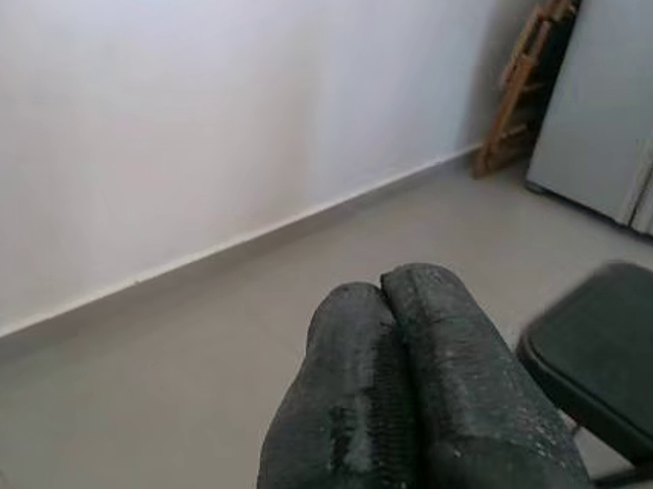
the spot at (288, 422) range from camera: 6.8 centimeters
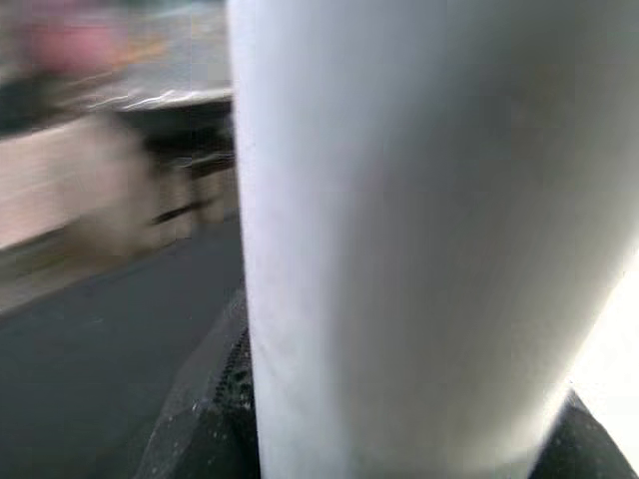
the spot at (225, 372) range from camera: 6.6 centimeters
